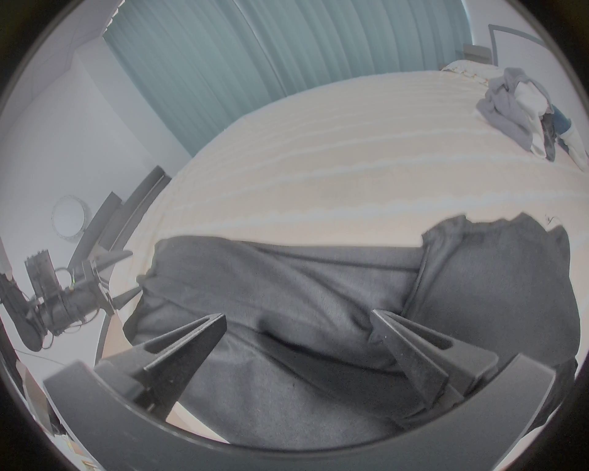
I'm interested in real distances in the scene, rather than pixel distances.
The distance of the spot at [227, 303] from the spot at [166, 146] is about 248.5 cm.
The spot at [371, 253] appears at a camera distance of 12.5 cm.
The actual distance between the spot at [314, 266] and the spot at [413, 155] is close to 19.3 cm.
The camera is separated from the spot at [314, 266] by 13.9 cm.
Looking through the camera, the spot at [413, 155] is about 16.5 cm away.
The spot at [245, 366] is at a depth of 10.3 cm.
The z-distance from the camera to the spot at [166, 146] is 156.6 cm.
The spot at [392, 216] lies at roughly 13.5 cm from the camera.
